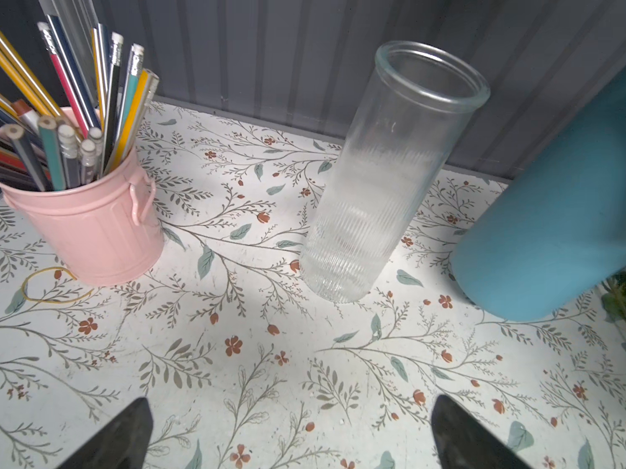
**Question:** To move the blue vase near (570, 224) to the centre of the picture, should it be slid left or right?
**Answer:** Left.

**Question:** Viewed from the camera, which direction does the floral-print table covering near (291, 388) move if it trades places with the blue vase near (570, 224): left or right?
**Answer:** Right.

